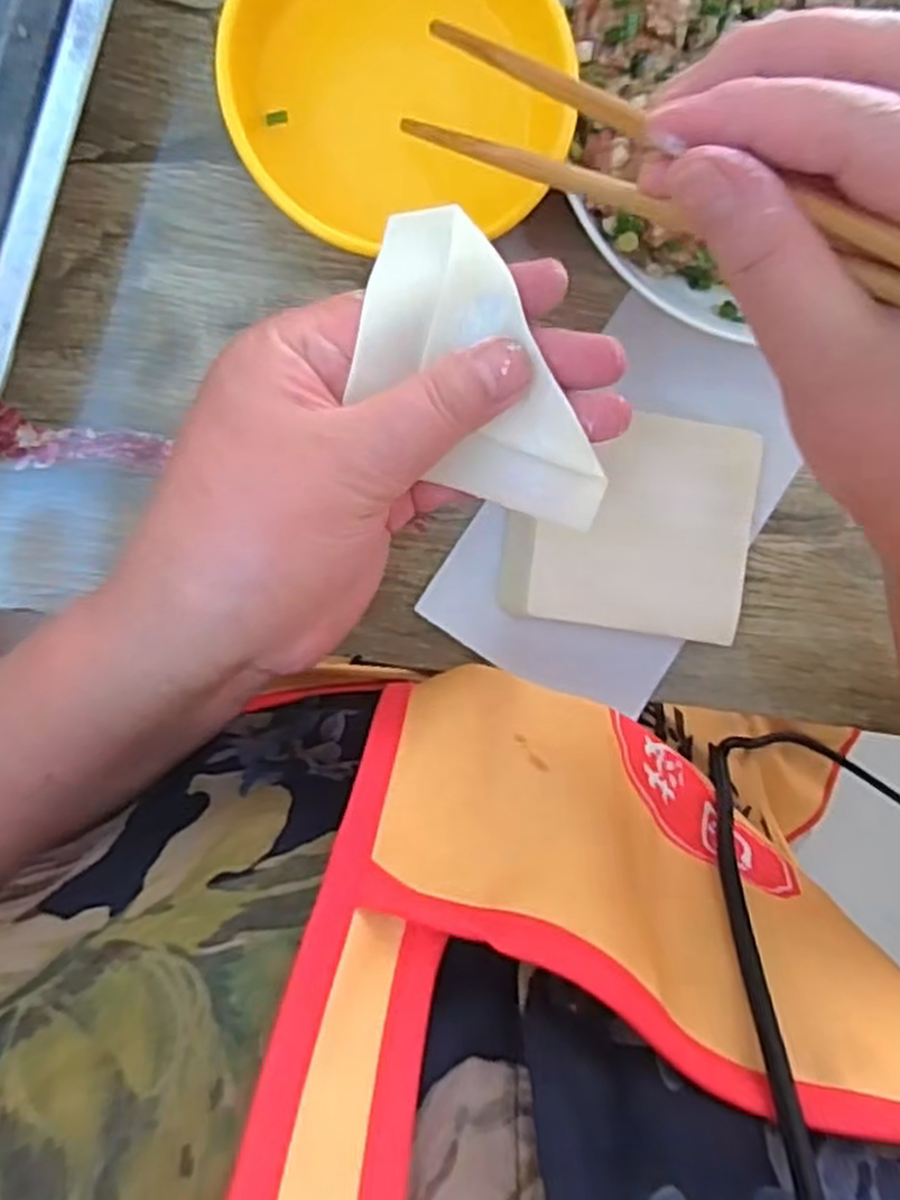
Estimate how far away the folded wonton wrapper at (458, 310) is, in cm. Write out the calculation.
Edge pixels: (420, 209), (571, 530)
Physical span ≈ 10.2 cm
Span in pixels = √((571 - 420)² + (530 - 209)²) = 355 px
Focal length ≈ 860 px
Depth = focal length × physical span / span in pixels = 860 × 10.2 / 355 = 24.7 cm
